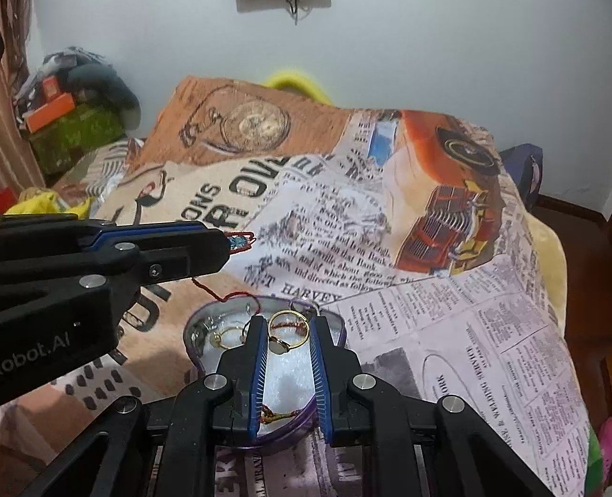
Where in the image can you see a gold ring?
(288, 330)

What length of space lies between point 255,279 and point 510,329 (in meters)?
0.21

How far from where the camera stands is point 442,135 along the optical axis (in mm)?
513

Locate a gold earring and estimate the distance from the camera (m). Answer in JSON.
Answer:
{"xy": [225, 336], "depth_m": 0.172}

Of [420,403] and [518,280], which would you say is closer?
[420,403]

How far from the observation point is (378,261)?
255 mm

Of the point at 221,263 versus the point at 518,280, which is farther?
the point at 518,280

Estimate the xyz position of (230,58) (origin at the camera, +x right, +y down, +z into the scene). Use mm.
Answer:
(-330, -881, 1115)

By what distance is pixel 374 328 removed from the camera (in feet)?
0.65

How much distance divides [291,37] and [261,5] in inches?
8.15

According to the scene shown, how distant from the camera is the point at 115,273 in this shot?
6.9 cm

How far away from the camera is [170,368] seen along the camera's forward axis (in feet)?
0.57

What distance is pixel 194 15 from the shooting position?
960mm

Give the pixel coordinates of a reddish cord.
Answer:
(267,414)

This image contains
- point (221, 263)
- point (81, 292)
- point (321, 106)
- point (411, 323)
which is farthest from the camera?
point (321, 106)

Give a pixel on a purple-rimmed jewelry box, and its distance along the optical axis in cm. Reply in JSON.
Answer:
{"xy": [198, 320], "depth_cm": 17.4}

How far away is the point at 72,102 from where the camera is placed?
0.94m

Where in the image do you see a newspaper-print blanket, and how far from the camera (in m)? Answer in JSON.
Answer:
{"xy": [458, 320], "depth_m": 0.191}

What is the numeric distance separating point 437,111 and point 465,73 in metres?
0.24

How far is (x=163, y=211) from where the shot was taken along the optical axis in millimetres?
277

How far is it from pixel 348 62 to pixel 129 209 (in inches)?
45.62

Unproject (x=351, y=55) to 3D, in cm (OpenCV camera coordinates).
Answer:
(21.0, -82.0, 103.8)
